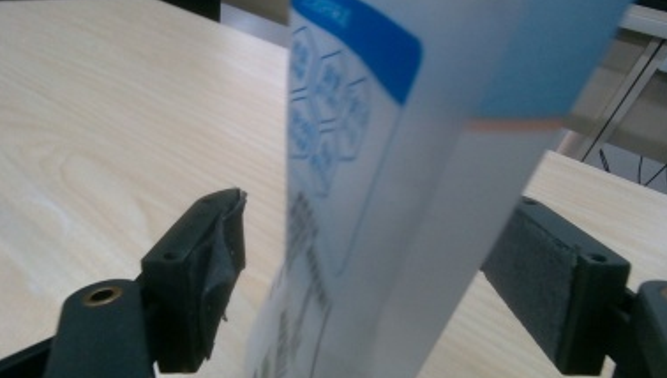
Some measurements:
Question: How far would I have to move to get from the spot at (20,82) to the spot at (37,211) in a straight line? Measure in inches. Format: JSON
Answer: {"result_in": 7.4}

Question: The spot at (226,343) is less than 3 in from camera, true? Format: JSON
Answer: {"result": false}

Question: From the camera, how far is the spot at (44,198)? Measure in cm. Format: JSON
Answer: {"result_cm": 22.5}

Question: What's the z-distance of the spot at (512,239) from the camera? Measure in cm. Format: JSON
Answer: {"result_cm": 8.8}

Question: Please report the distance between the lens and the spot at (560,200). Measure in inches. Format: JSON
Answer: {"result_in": 12.6}

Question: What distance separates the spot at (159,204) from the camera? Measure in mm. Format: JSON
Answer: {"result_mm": 237}

